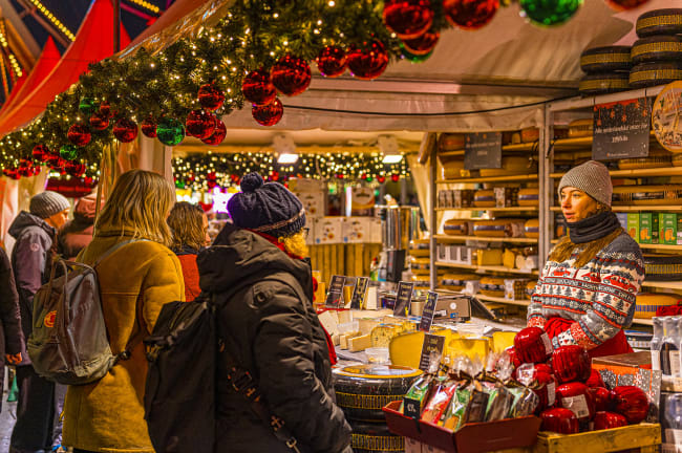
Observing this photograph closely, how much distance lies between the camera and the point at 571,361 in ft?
7.02

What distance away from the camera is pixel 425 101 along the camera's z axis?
563 cm

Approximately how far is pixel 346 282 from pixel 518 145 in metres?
2.69

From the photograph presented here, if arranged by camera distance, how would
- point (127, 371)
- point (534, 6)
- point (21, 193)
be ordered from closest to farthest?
point (534, 6), point (127, 371), point (21, 193)

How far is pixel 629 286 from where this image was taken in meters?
2.92

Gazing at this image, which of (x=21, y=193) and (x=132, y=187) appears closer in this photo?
(x=132, y=187)

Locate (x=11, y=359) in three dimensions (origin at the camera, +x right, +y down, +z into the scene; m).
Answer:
(-1.99, 0.80, 4.07)

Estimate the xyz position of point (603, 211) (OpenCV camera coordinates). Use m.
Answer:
(1.22, -0.07, 3.14)

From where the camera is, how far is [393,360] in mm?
3146

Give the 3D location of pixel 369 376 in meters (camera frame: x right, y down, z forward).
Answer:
(0.12, 0.63, 2.84)

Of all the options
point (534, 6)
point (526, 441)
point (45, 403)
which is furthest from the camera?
point (45, 403)

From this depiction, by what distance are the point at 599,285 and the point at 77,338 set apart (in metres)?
2.17

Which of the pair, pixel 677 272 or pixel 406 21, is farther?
pixel 677 272

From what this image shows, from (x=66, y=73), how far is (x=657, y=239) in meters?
4.49

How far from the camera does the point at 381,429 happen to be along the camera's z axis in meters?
2.79

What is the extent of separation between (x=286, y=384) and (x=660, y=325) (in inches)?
50.4

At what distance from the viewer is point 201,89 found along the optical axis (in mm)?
2963

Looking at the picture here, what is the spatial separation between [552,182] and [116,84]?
379 cm

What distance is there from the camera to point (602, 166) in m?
3.21

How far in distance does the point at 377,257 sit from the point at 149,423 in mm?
9887

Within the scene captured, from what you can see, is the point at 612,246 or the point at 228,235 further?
the point at 612,246

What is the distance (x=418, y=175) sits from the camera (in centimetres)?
1138

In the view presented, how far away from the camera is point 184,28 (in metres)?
2.99
